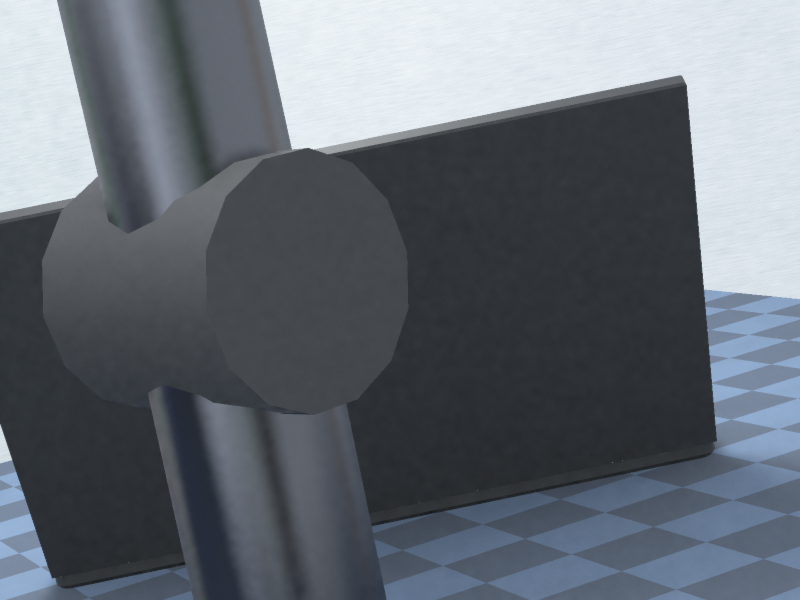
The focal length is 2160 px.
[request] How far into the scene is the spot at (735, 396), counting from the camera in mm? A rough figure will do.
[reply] around 1097 millimeters
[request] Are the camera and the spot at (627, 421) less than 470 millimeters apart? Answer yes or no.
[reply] no
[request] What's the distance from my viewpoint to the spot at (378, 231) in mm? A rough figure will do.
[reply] around 627 millimeters
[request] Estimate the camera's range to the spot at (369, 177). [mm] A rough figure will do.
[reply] around 880 millimeters
